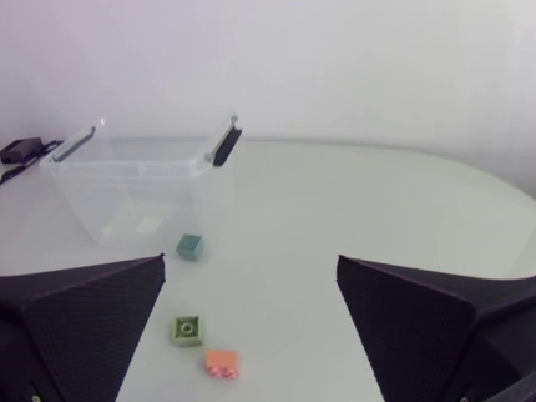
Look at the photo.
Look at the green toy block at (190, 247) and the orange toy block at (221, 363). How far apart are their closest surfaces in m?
0.161
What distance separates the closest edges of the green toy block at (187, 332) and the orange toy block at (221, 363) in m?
0.025
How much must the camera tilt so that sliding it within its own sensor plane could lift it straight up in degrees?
37
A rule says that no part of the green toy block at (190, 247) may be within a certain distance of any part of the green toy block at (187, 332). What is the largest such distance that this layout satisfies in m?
0.107
